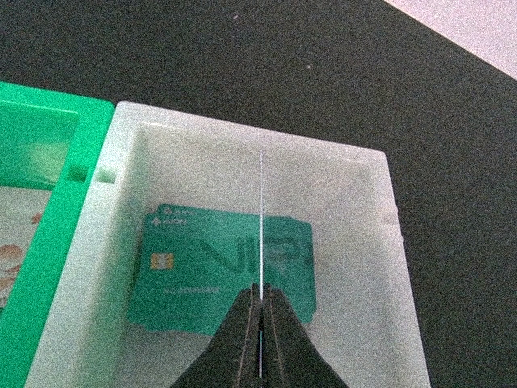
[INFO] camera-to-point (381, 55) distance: 13.3 inches
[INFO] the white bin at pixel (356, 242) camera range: 5.7 inches
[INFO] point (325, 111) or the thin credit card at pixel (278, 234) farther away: Point (325, 111)
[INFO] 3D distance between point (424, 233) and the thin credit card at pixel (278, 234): 4.9 inches
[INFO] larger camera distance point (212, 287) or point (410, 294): Point (212, 287)
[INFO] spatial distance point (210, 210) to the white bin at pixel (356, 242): 3.2 inches
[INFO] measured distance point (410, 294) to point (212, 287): 3.6 inches
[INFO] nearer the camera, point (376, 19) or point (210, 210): Point (210, 210)
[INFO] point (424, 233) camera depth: 9.3 inches
